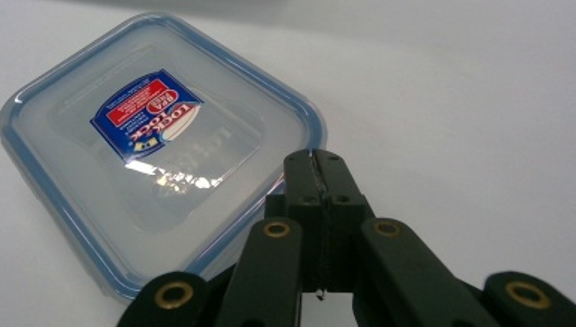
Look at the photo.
- So how far away from us is the spot at pixel x=408, y=23 in this picture?
- About 214 millimeters.
- Compare the depth of the spot at pixel x=300, y=206 and the spot at pixel x=478, y=156; which is closer to the camera?
- The spot at pixel x=300, y=206 is closest.
- please estimate depth for the spot at pixel x=318, y=66
- Roughly 203 millimeters from the viewpoint.
- Could you work out the distance between the spot at pixel x=478, y=156 and the spot at pixel x=318, y=66?
- They're about 103 millimeters apart.
- Would you say the spot at pixel x=531, y=24 sits under 150 millimeters away from the camera?
- No.
